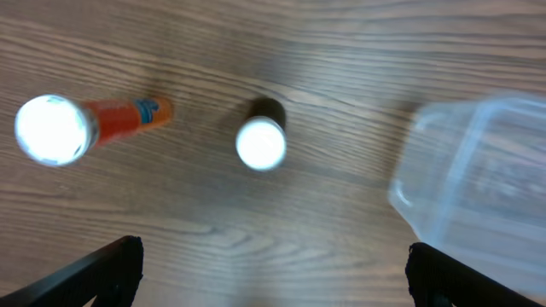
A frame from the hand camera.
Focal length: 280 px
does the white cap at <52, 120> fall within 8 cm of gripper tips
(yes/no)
no
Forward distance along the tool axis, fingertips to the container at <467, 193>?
17.3 cm
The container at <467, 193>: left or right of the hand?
right
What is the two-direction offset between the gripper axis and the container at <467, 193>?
right 20.5 cm, down 9.3 cm
